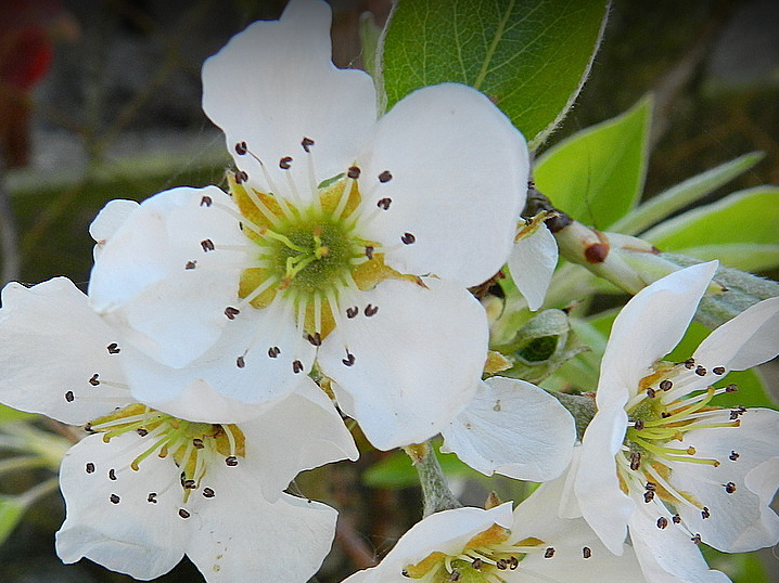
What is the Euclidean distance between the white pear blossom at x=323, y=237 and the green leaf at x=496, y=48 (centimeters)? Roughly is fine. 2 centimeters
Is the breadth of the white pear blossom at x=323, y=237 smaller than 6 centimeters? Yes
How wide must the gripper open to fit around the cluster of anthers at x=309, y=241 (centimeters)? Roughly is fine. 2 centimeters
Work out how far the green leaf at x=496, y=48 is from the camera's viewpoint. I need it in centimeters. Roughly is fine. 9 centimeters
